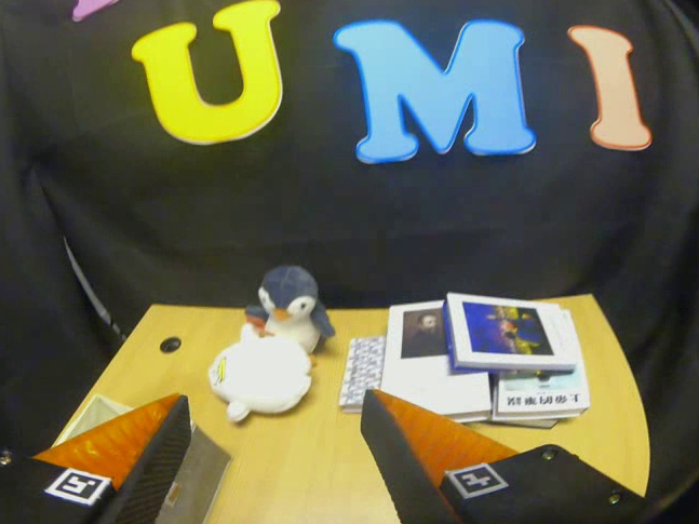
Operator: Work out whether the white plush toy at (260, 375) or the flat grey panel at (195, 497) is the more distant one. Answer in JSON.
Robot: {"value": "white plush toy"}
Operator: please estimate depth for the surface at (360, 311)
Report lengths in millimetres. Answer in JSON.
Robot: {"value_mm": 789}
Operator: Quick sanity check: the whole light wooden desk at (309, 518) more than 200 mm out from the camera? Answer in JSON.
Robot: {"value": true}
Operator: What's the depth to the surface at (197, 101) in millimetres? Answer in JSON.
Robot: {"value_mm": 593}
Operator: Depth of the small blue-and-white plush penguin at (291, 307) from the viewer in millimetres? Answer in JSON.
Robot: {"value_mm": 573}
Operator: From the camera, how far is the surface at (515, 464) in millimetres? Answer in JSON.
Robot: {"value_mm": 78}
Operator: The surface at (205, 397): more than 380 mm from the lens or not? Answer in JSON.
Robot: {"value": true}
